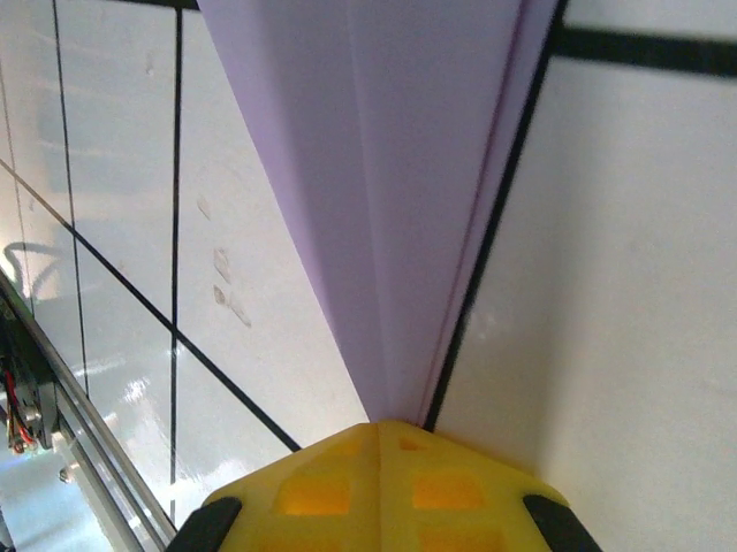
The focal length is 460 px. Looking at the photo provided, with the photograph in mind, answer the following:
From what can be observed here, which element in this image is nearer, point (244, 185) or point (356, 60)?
point (356, 60)

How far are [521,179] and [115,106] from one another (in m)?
0.148

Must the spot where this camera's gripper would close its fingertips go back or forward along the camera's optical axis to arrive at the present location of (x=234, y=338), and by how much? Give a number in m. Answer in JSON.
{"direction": "forward", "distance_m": 0.037}

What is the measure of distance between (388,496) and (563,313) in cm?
3.6

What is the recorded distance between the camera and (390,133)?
0.077 meters

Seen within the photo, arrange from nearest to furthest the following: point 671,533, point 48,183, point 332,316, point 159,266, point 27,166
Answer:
point 671,533 < point 332,316 < point 159,266 < point 48,183 < point 27,166

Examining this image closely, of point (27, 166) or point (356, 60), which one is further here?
point (27, 166)

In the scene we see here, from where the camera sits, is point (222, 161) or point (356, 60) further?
point (222, 161)

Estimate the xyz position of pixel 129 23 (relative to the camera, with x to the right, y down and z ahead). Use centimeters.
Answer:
(-7.3, -7.8, 13.7)

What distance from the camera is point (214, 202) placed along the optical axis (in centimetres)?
12.3

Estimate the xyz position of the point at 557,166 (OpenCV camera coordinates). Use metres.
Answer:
(0.026, -0.016, 0.062)

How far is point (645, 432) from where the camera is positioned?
0.061 meters

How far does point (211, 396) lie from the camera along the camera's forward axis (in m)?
0.147

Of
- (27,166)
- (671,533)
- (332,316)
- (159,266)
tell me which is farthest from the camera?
(27,166)

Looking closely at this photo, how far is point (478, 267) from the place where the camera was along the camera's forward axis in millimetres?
72

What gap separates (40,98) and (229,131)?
0.519 feet

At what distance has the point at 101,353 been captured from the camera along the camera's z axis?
0.219m

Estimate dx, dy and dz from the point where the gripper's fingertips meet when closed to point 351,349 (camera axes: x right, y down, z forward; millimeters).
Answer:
(-5, -20, 1)

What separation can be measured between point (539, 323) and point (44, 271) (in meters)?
0.296

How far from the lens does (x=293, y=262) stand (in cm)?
10.5

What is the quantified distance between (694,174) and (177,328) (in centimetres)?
14.8

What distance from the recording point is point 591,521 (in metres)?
0.069

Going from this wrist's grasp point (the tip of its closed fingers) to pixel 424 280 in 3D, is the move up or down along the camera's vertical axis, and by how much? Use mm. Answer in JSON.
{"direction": "up", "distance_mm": 35}

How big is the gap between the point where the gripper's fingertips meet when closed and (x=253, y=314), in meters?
0.049

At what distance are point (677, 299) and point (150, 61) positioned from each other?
0.145 meters

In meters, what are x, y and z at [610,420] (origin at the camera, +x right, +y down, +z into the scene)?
(0.034, 0.020, 0.063)

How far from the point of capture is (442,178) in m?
0.073
